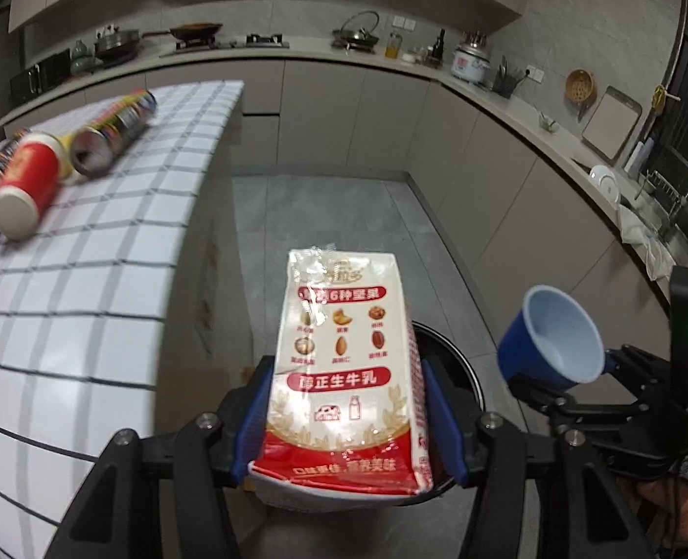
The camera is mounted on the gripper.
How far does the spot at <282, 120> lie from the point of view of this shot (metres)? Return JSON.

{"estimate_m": 1.490}

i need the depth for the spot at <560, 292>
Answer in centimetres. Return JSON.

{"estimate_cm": 19.4}

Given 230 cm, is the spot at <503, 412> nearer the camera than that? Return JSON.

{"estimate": true}

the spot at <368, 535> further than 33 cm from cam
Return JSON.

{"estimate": true}

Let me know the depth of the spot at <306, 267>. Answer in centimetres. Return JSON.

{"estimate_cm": 13.1}

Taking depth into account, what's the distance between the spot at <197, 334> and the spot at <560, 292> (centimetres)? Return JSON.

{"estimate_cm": 36.2}

